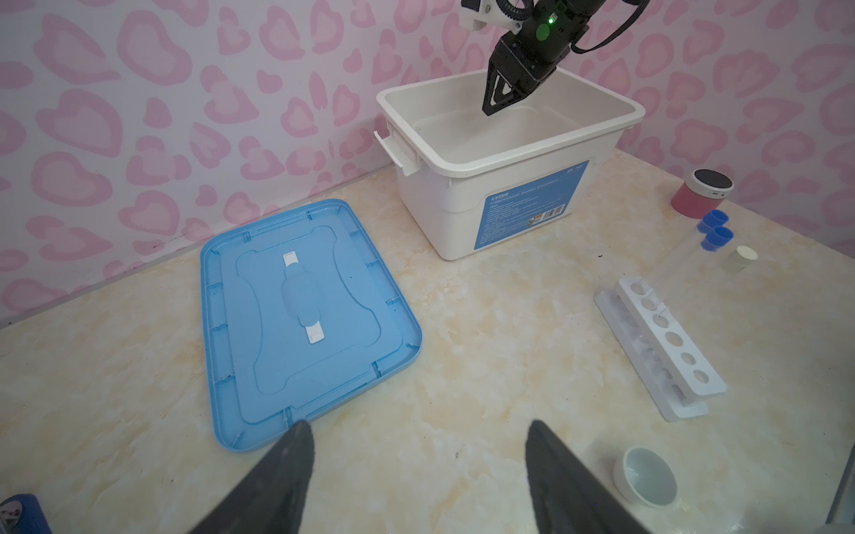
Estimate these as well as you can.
Tell me where the blue lid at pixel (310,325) is, measured from the fingertips: x, y, z in cm, camera axes x right, y down, z forward.

(-14.0, 2.2, 30.3)

how far away is the small white cup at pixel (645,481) from the gripper's fingertips in x, y and z? use cm and camera axes x right, y down, z forward, measuring from the fingertips.

(21.6, 13.7, 18.4)

